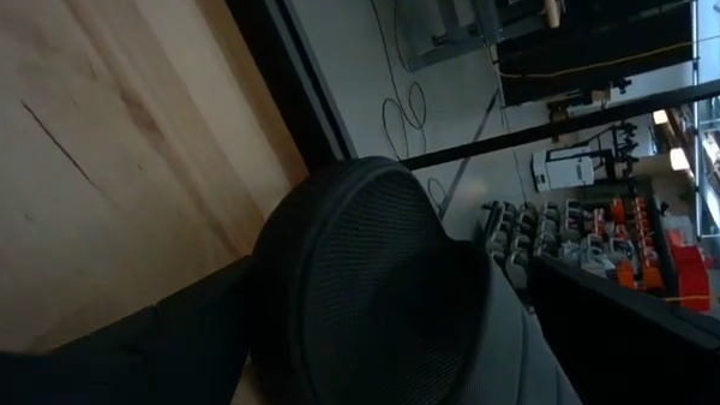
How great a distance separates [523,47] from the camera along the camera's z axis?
3.99 metres

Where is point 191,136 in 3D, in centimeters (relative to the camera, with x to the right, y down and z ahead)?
(-6.5, -2.6, 15.1)

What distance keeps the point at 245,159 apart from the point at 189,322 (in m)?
0.11

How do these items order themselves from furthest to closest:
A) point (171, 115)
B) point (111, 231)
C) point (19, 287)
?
point (171, 115), point (111, 231), point (19, 287)

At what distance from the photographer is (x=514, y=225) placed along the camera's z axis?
307.8 cm

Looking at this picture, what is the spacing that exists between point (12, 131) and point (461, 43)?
275.2 centimetres

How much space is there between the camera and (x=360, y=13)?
2.16 meters

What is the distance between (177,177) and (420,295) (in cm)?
10.0

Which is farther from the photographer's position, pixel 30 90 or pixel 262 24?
pixel 262 24

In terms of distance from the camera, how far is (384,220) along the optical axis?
12.6cm

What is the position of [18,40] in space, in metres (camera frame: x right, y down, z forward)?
(-0.095, -0.045, 0.108)

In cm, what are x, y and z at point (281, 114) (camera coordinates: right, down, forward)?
(-3.9, -4.3, 19.2)

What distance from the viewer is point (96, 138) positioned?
122 millimetres

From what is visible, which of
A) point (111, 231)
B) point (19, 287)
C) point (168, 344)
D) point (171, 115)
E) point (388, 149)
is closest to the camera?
point (168, 344)

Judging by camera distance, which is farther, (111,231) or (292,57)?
(292,57)

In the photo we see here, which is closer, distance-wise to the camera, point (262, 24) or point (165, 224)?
point (165, 224)

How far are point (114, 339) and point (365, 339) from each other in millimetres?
74

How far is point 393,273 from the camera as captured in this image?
0.13 meters

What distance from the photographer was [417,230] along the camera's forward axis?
13.8 centimetres

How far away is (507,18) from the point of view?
7.403 ft

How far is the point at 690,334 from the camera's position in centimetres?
6.2

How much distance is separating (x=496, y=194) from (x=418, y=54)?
5.821ft

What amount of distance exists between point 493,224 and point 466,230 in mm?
314
